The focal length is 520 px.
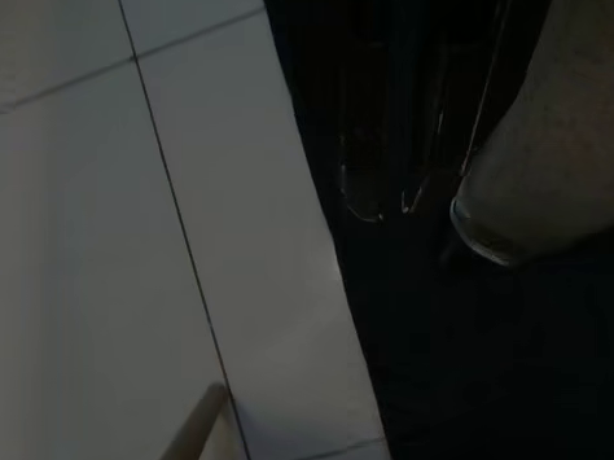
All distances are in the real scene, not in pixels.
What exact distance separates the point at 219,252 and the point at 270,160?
0.412 ft

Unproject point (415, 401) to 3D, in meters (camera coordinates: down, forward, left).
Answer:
(0.196, 0.567, -0.124)

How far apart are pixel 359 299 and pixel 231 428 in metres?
0.222

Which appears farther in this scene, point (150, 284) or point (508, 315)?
point (150, 284)

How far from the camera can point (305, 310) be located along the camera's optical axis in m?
0.600

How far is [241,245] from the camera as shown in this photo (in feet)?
2.040

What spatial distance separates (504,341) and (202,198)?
39.0 centimetres

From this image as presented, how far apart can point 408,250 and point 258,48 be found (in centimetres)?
29.6

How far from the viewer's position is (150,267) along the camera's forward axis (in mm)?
648

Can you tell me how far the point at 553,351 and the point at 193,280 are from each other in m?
0.426

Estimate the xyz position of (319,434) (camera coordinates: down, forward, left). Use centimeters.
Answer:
(24.1, 58.9, -1.4)

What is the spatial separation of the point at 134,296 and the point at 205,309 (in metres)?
0.095

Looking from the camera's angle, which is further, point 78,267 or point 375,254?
point 78,267

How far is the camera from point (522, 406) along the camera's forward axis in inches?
21.32

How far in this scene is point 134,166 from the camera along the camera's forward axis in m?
0.660

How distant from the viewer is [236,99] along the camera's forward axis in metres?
0.630

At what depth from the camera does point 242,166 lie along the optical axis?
0.625 m

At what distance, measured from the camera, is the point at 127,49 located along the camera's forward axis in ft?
2.184

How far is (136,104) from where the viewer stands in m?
0.661

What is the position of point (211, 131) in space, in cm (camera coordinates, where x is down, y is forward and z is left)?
(-11.7, 63.6, 11.3)

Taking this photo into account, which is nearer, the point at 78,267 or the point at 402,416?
the point at 402,416
